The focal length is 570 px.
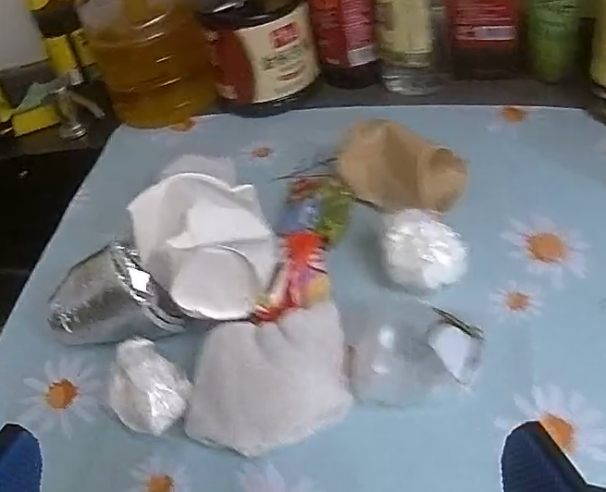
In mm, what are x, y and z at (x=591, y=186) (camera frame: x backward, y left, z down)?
(-395, -222, -48)

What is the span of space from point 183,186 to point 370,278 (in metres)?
0.134

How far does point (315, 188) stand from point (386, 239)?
87mm

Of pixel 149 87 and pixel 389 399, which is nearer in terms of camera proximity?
pixel 389 399

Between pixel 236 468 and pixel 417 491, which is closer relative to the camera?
pixel 417 491

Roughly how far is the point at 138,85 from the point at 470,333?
0.380 m

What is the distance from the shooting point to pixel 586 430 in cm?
27.3

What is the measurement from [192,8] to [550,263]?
36.1cm

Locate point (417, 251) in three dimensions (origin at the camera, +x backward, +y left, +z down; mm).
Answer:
(-333, -68, 3)

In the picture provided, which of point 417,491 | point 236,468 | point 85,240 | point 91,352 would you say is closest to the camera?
point 417,491

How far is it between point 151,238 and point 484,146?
27.5 centimetres

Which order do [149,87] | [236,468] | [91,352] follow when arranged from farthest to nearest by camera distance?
1. [149,87]
2. [91,352]
3. [236,468]

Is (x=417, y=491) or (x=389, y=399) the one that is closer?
(x=417, y=491)

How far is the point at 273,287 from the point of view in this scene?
0.330 m

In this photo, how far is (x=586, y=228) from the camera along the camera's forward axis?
368mm

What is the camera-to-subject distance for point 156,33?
18.81 inches

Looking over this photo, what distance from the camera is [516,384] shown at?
0.989 feet

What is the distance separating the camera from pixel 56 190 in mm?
589

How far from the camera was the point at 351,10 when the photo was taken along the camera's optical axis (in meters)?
0.468

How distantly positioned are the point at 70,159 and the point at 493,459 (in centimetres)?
48.9

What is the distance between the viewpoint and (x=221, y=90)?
0.517 metres

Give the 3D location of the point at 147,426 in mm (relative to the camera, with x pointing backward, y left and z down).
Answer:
(-293, 85, 99)

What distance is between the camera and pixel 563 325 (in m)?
0.320
